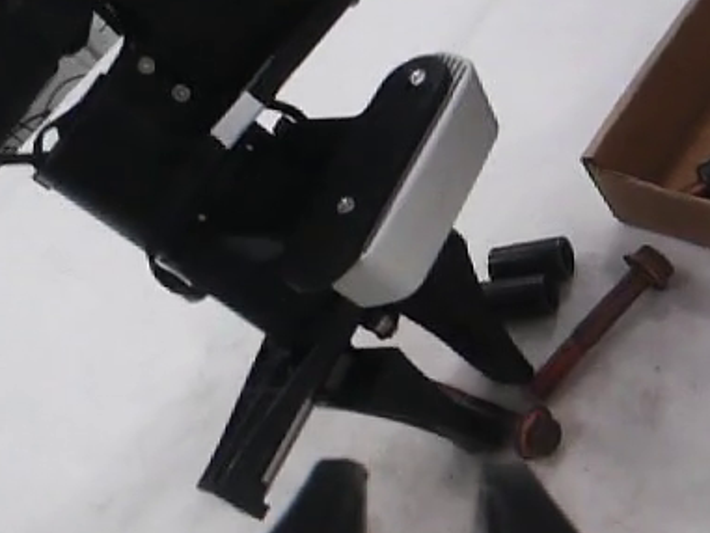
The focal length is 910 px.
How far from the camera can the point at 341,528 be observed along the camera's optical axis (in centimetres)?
9.6

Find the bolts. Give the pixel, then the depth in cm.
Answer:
[595,323], 34.7 cm

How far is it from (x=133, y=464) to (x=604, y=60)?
12.34 inches

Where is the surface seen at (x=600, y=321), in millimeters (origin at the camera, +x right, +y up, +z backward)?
(95, -21, -347)

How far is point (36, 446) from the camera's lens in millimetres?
525

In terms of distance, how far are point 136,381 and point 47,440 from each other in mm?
62

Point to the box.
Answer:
(666, 176)

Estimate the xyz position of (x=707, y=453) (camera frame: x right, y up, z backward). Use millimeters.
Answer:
(119, -64, -302)

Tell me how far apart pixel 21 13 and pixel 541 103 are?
0.927 ft

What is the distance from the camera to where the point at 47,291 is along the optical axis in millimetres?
625

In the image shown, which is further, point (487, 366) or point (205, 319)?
point (205, 319)

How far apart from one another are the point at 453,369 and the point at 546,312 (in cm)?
4.8

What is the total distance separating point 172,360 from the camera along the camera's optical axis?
0.504 m

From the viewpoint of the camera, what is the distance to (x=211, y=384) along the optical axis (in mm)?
473

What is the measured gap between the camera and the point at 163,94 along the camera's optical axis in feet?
0.849

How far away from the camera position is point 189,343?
0.504m

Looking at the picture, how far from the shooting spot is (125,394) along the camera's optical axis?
0.509 meters

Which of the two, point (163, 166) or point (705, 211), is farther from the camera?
point (705, 211)

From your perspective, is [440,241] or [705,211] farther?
[705,211]
